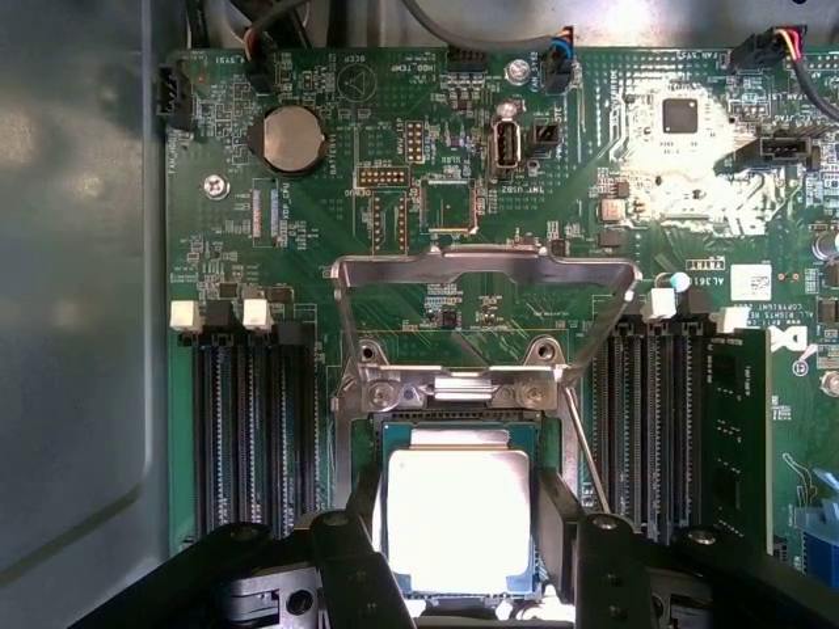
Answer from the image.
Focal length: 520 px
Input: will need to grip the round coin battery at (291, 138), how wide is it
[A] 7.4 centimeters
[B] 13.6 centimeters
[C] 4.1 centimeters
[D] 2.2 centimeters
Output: D
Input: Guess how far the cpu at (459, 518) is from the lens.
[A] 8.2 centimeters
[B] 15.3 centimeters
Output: B
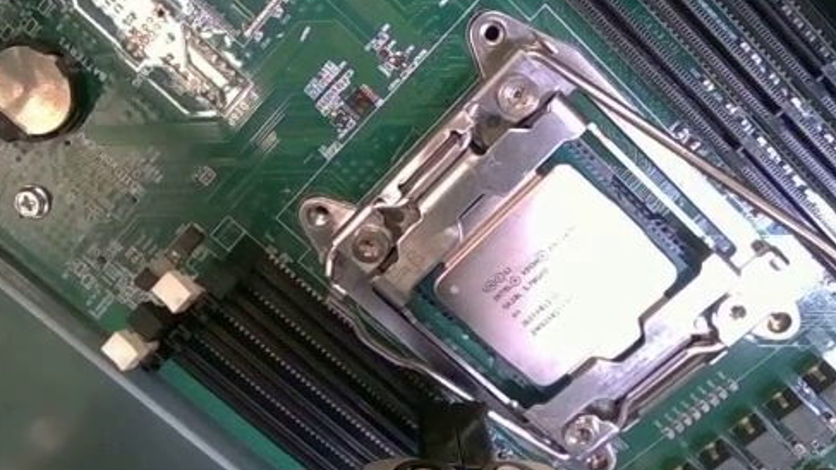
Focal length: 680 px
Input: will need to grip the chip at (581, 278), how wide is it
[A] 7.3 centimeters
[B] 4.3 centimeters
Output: B
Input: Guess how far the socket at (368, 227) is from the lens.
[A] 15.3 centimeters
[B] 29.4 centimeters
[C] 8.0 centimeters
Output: A
